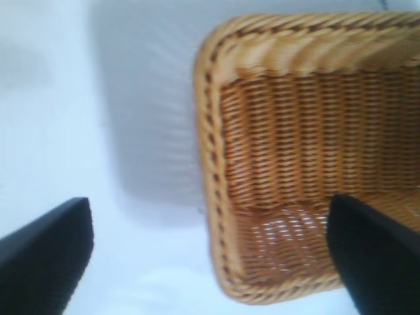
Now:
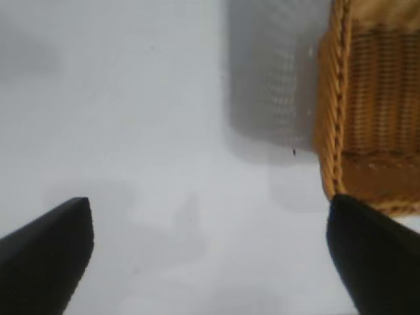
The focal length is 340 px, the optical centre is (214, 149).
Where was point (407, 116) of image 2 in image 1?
[313, 164]
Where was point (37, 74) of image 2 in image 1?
out of view
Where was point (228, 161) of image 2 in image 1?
[125, 230]
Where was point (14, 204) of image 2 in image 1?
out of view
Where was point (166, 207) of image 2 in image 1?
hidden
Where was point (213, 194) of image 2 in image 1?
[112, 269]
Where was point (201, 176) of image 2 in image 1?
[94, 252]
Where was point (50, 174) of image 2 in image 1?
out of view
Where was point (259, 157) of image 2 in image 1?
[160, 222]
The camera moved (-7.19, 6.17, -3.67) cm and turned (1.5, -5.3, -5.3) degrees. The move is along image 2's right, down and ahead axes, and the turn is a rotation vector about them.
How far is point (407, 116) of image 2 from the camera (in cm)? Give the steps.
Same point in image 1: (313, 164)
Lens distortion: small
With the camera's turn undone = (313, 164) rotated by (-1.5, 5.3, 5.3) degrees = (346, 184)
Shift in y = 184 − 116 = 68 px
Pixels from centre = 184 − 149 = 35 px
Depth = (focal length × move down − pixels from centre × move ahead) / shift = (340 × 6.17 − 35 × (-3.67)) / 68 = (2097.8 − (-128.45)) / 68 = 2226.25 / 68 = 32.7 cm
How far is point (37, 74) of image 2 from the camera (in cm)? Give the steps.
Same point in image 1: out of view, so can't triangulate
Depth by eye ≈ 31.5 cm
